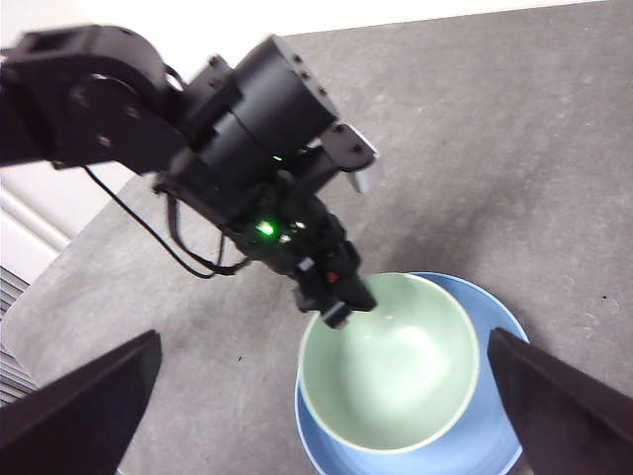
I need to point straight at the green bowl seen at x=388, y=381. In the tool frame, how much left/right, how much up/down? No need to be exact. 52 mm right; 173 mm down
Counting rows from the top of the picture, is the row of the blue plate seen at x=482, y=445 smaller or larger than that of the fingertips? Larger
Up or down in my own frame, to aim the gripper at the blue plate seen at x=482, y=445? Down
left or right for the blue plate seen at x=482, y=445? Right
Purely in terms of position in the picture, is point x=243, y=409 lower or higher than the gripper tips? Lower
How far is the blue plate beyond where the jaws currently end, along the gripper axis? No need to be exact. 148 mm
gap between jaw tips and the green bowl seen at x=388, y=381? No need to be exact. 266 mm
